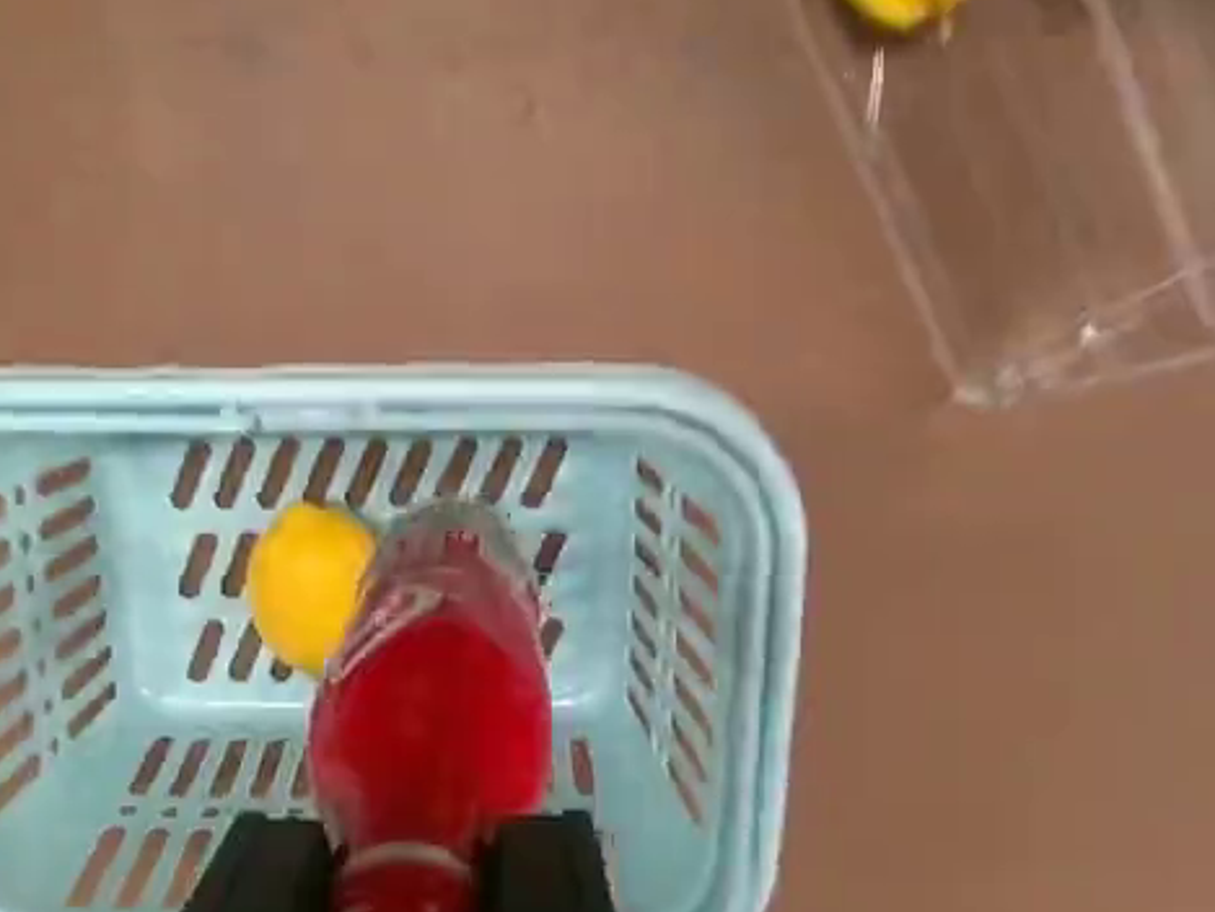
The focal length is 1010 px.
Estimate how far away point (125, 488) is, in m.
0.493
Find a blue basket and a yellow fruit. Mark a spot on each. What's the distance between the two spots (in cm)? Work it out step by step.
Blue basket: pixel (288, 392), depth ≈ 30.6 cm
Yellow fruit: pixel (306, 581), depth ≈ 45.3 cm
Gap across the image ≈ 6.6 cm
Depth gap = 45.3 - 30.6 = 14.7 cm
Total distance = √(gap across the image² + depth gap²) = √(6.6² + 14.7²) = 16.1 cm
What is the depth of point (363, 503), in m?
0.498
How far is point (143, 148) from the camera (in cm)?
45.4
